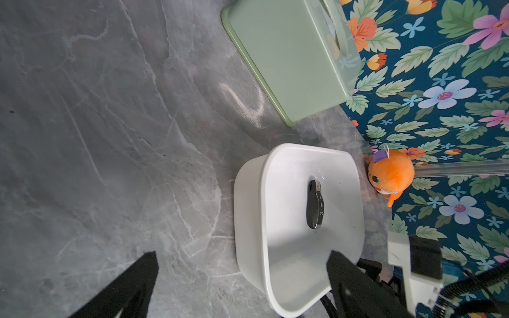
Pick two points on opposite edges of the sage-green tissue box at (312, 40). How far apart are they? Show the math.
True size ≈ 15.0 cm
Edges: (251, 70), (347, 24)
Size in the image = √((347 - 251)² + (70 - 24)²) = 106 px
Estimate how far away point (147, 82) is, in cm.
17.1
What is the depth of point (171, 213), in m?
0.172
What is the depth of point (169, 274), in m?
0.164
